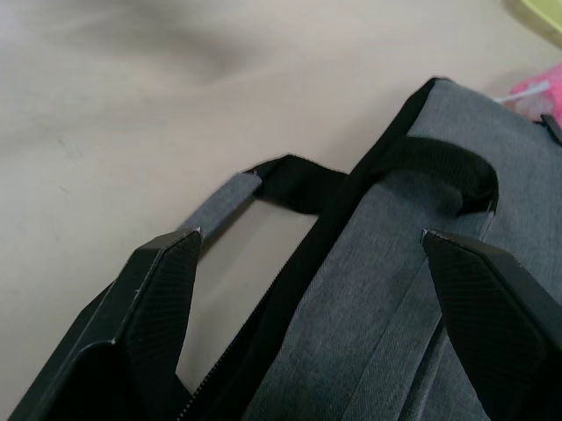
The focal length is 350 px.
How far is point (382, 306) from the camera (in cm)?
11.4
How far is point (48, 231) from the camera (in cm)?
14.5
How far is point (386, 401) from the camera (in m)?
0.095
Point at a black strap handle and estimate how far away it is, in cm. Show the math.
Location: (442, 160)
Endpoints: (388, 150), (498, 197)
Span in pixels = √((498 - 388)² + (197 - 150)²) = 120 px
True span ≈ 5.1 cm
Depth = focal length × true span / span in pixels = 350 × 5.1 / 120 = 14.9 cm
